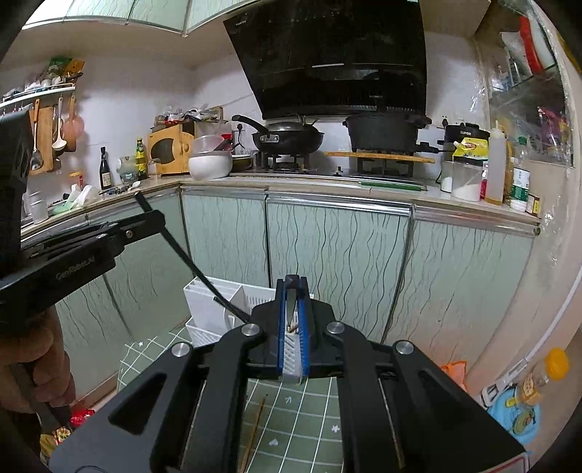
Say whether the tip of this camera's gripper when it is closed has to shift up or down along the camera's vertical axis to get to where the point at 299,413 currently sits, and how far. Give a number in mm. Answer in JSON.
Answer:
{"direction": "down", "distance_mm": 293}

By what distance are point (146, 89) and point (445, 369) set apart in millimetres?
2076

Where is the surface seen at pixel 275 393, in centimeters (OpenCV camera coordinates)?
(-2.6, 31.3, 35.2)

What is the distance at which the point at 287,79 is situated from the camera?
0.927 m

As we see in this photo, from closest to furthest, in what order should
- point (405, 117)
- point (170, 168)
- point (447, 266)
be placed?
point (447, 266) < point (405, 117) < point (170, 168)

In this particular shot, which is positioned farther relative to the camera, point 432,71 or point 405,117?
point 432,71

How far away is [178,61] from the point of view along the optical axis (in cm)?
115.9

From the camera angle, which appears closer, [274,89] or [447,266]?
[447,266]

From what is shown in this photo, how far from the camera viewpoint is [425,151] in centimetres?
65.1

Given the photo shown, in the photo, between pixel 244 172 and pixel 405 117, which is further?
pixel 244 172

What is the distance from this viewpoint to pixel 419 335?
0.595 meters

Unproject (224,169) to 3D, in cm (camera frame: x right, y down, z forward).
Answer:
(-25.4, -24.9, 84.2)

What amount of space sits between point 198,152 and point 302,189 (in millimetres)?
452

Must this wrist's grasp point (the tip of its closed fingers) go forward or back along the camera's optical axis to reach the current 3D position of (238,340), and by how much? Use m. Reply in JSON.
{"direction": "back", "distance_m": 0.056}

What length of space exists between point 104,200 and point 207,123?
0.724 m

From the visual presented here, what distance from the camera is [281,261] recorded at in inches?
30.13

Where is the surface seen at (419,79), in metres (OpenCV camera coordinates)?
(0.554, -0.650, 0.660)

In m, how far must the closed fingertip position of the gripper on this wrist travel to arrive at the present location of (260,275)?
0.724

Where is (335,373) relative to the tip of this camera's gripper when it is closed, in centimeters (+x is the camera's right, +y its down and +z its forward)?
(1.6, 1.4, -6.2)

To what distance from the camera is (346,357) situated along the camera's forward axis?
0.064 metres

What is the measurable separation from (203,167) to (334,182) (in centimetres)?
50.2

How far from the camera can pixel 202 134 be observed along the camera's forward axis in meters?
1.064

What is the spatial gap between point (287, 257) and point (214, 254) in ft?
1.160

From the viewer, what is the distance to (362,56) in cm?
69.5

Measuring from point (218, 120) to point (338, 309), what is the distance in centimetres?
117.9

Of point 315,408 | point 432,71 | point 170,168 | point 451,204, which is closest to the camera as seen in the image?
point 315,408

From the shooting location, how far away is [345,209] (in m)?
0.608
